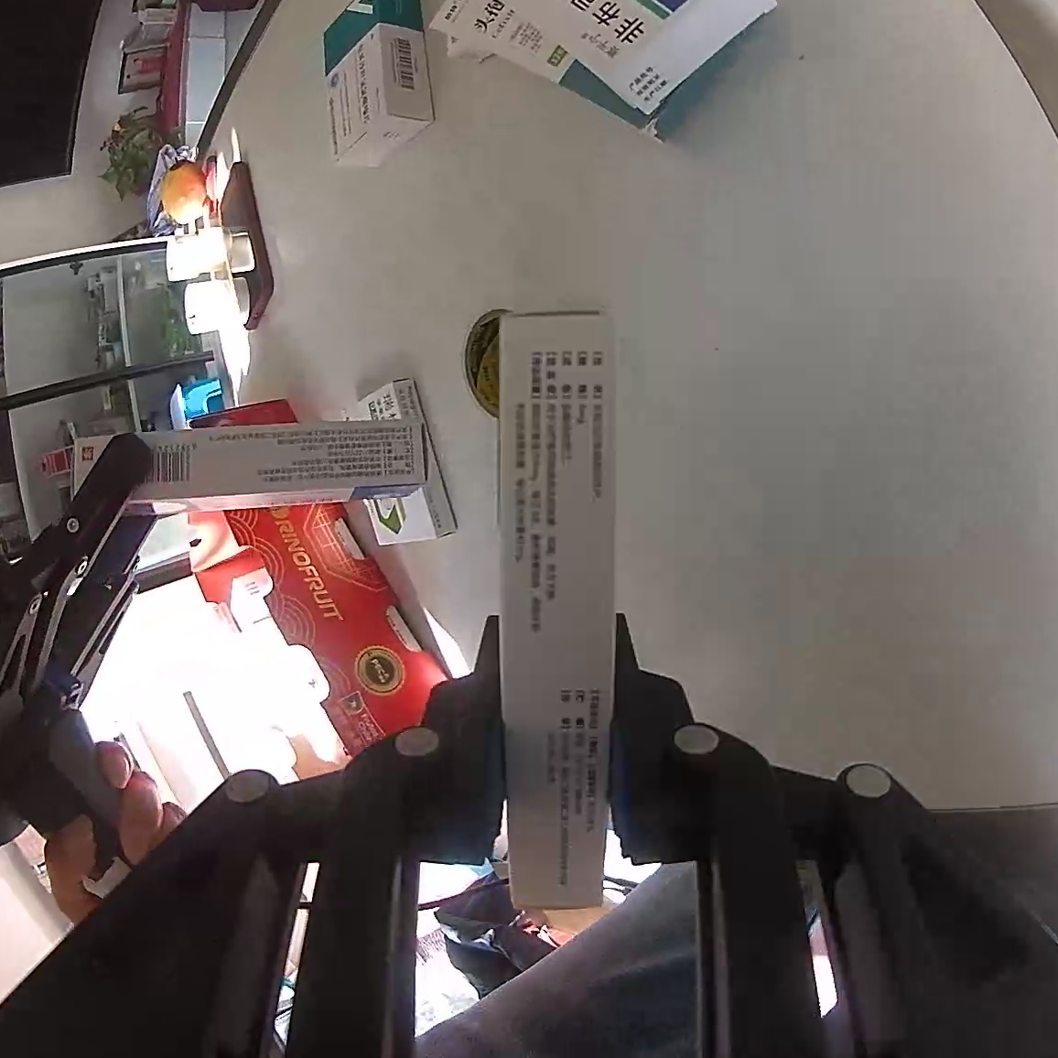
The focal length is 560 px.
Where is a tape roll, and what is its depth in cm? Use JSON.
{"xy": [483, 363], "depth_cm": 25.7}
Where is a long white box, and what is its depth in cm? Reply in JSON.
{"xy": [551, 555], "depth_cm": 7.7}
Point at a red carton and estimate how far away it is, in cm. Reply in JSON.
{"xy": [337, 599], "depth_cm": 35.8}
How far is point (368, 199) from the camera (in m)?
0.280
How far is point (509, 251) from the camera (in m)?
0.227
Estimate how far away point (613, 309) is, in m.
0.205
